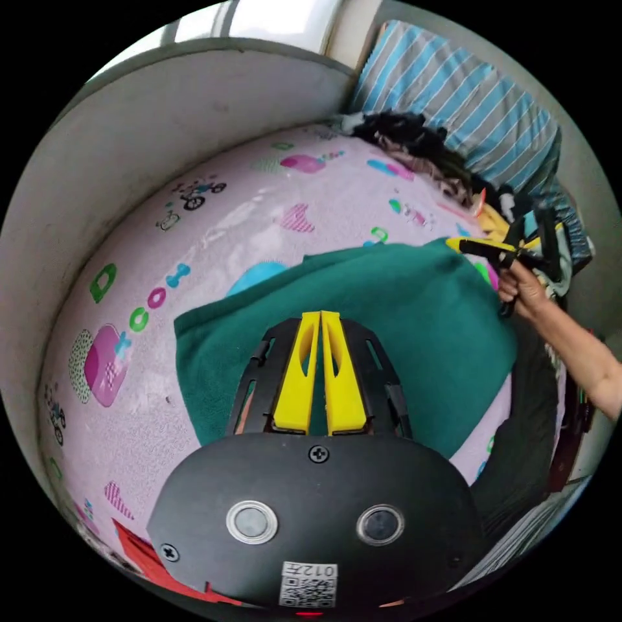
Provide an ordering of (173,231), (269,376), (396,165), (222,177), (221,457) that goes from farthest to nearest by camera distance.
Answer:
(396,165)
(222,177)
(173,231)
(269,376)
(221,457)

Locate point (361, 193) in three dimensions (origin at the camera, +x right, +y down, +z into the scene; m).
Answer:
(0.134, -0.353, 0.440)

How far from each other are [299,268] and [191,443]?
30.5cm

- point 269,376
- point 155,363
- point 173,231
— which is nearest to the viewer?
point 269,376

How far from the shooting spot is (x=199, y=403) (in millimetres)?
174

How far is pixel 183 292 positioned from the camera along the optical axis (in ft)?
0.87

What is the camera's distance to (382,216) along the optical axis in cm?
41.3

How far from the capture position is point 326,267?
267 millimetres

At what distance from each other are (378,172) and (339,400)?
30.14 inches

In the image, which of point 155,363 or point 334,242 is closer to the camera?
point 155,363

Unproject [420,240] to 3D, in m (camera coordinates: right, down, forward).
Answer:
(0.280, -0.204, 0.407)

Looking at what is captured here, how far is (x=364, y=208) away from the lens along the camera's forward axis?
1.349 feet

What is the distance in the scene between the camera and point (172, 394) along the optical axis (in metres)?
0.21

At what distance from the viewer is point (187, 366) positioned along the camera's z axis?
0.19 m

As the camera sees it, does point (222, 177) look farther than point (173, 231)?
Yes

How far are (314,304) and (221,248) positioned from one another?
0.22 metres

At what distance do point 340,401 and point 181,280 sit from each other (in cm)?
33.3

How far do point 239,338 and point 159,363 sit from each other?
15.6 cm

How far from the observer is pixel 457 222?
51.3cm

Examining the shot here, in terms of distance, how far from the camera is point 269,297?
24.5 centimetres

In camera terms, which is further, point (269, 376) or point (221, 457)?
point (269, 376)

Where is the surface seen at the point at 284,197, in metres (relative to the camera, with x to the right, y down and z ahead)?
(-0.072, -0.286, 0.380)

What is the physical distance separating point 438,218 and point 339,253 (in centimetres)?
49.8
